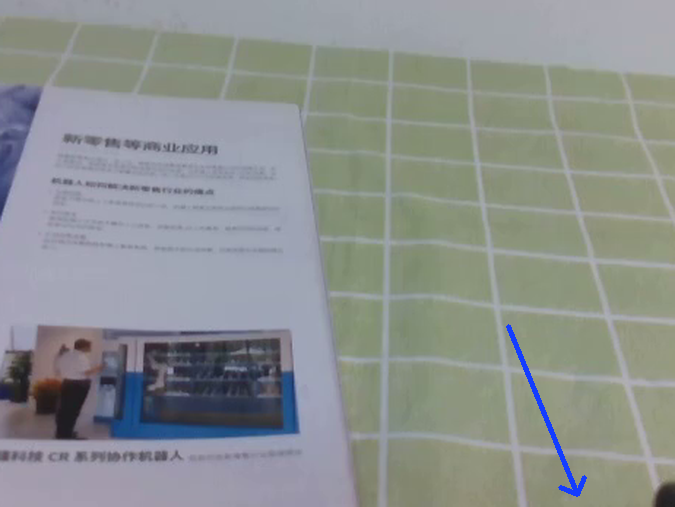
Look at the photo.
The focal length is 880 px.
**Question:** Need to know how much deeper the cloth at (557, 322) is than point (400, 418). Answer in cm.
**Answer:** 5.3

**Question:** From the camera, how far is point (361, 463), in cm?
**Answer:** 31.3

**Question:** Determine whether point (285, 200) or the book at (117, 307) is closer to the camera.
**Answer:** book at (117, 307)

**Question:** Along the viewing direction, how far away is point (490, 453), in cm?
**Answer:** 32.1

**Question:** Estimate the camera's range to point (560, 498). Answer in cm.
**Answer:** 30.8

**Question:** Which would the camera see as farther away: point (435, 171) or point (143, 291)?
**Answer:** point (435, 171)

